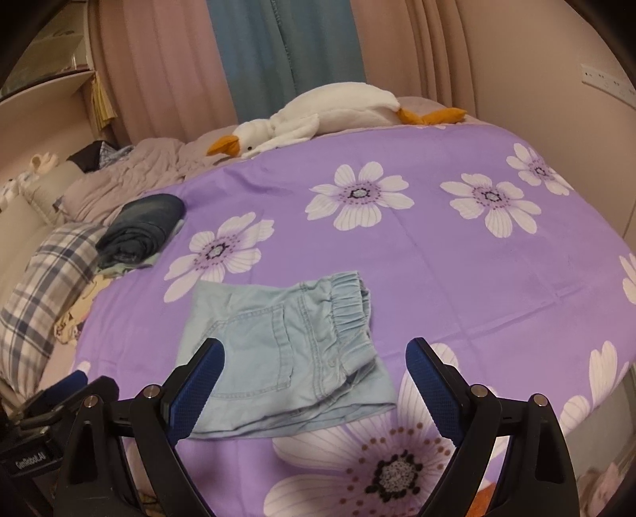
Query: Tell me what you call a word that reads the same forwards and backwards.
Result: A palindrome
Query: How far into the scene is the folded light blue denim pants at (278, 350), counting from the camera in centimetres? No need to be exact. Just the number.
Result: 25
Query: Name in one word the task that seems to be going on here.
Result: Folding
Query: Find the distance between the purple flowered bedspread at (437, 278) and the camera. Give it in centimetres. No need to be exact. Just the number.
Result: 30
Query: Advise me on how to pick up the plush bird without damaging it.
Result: Grip it gently around its soft white body rather than pulling on its beak or feet.
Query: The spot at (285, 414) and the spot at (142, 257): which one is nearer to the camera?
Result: spot at (285, 414)
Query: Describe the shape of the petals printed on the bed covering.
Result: The petals are long and rounded, widening away from the flower's center.
